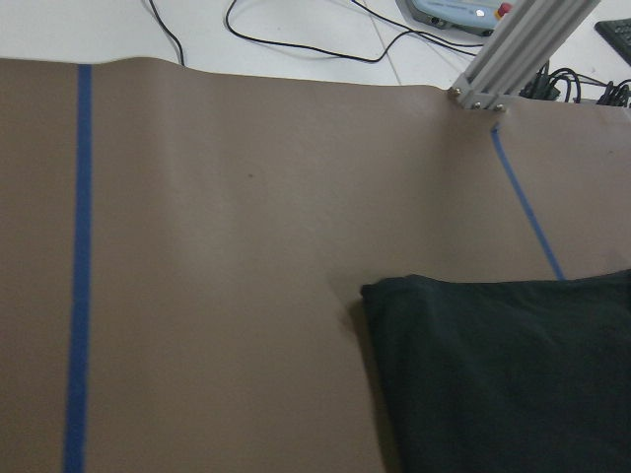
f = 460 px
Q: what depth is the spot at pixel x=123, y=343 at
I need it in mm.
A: 279mm
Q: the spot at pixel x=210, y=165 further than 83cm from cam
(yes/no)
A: no
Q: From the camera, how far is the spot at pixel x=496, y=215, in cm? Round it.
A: 44cm
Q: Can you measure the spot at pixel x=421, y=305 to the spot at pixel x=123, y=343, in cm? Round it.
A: 20cm
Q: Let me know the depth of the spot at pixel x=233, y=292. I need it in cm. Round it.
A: 32cm
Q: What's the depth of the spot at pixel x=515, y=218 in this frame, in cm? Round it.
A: 45cm
